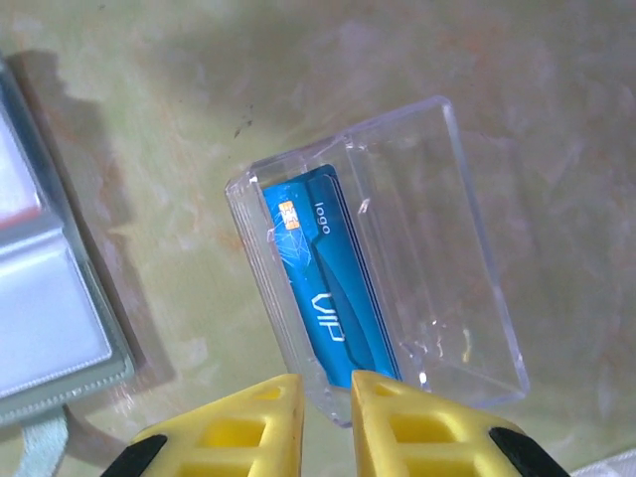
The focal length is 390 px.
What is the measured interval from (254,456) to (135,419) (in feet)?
0.529

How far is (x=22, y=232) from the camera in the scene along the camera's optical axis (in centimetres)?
16.6

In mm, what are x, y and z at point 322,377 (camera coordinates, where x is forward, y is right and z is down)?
(189, 1, 67)

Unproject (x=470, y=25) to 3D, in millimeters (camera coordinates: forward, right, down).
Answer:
(177, 69, -99)

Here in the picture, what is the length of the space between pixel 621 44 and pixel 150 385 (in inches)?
10.94

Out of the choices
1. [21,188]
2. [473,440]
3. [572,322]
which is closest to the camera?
[473,440]

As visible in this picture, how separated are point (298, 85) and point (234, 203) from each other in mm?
61

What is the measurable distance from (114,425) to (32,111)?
151mm

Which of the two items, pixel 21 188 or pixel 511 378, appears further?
pixel 511 378

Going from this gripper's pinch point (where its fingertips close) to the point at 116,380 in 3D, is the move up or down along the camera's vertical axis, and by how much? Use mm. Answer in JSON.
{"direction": "down", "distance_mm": 29}

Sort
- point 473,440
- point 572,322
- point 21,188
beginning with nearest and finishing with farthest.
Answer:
1. point 473,440
2. point 21,188
3. point 572,322

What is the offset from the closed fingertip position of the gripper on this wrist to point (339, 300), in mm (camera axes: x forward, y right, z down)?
(54, 5, -13)

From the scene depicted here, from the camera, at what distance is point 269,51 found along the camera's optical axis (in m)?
0.174

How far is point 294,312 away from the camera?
0.185 m

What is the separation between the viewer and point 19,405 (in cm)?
17.5

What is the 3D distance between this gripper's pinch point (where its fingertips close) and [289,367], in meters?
0.100

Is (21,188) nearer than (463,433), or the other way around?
(463,433)

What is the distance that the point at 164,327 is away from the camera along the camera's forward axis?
0.600 feet

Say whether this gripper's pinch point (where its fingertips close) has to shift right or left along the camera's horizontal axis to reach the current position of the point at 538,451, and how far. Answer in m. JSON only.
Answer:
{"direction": "right", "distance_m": 0.031}

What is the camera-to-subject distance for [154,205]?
177 mm

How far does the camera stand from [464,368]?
193 millimetres

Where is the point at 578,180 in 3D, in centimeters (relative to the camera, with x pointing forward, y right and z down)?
(18.7, 12.6, -2.9)

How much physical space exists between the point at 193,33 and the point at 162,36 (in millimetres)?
14

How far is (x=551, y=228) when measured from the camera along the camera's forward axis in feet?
0.620

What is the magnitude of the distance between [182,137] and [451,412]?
0.516 ft

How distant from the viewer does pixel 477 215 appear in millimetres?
186

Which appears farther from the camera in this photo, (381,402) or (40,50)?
(40,50)
